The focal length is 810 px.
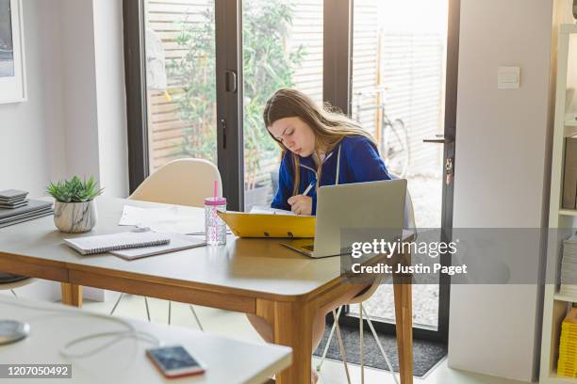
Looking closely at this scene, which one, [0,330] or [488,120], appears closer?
[0,330]

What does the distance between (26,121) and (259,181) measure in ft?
4.00

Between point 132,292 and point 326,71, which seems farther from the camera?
point 326,71

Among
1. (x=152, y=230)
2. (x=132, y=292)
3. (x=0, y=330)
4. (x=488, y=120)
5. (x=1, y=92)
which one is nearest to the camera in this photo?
(x=0, y=330)

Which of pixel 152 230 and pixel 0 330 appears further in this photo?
pixel 152 230

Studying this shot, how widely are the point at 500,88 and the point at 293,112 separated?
90 centimetres

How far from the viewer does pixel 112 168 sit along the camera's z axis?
14.4 ft

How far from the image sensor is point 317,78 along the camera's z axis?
385 centimetres

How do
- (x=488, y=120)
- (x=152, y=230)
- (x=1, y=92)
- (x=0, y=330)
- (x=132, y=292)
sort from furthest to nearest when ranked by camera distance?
(x=1, y=92), (x=488, y=120), (x=152, y=230), (x=132, y=292), (x=0, y=330)

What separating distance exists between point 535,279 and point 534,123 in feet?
2.05

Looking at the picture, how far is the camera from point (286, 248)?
2.49 meters

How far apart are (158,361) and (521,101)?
2.18m

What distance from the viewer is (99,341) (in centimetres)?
158

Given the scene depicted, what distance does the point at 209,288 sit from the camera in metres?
2.13

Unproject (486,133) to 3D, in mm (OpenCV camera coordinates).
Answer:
(795, -237, 3271)

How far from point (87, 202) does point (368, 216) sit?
0.96 metres

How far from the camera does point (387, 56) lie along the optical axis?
12.1ft

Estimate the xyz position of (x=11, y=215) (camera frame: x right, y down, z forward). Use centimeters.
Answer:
(-98, 8, 288)

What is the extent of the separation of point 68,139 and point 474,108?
2.22 metres

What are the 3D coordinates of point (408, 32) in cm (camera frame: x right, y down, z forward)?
(53, -71, 361)

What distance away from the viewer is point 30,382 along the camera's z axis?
1416mm

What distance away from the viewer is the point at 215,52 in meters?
4.10

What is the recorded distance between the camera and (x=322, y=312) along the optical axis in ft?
8.73
